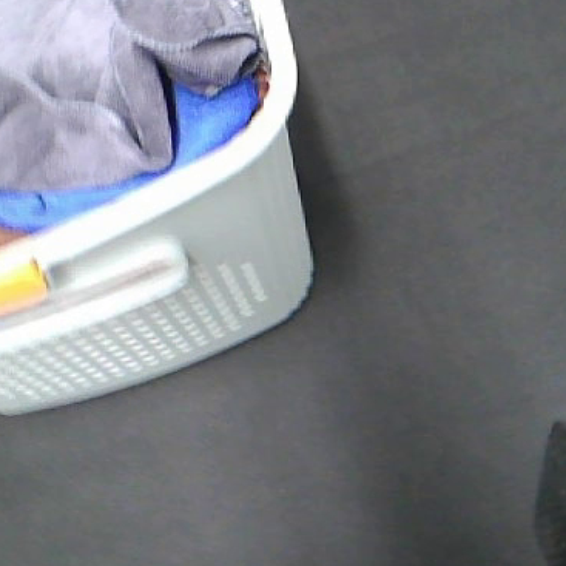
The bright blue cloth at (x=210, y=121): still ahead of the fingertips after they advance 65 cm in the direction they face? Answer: Nope.
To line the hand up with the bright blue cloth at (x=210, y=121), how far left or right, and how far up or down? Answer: Left: 1.0 cm, up: 0.0 cm.
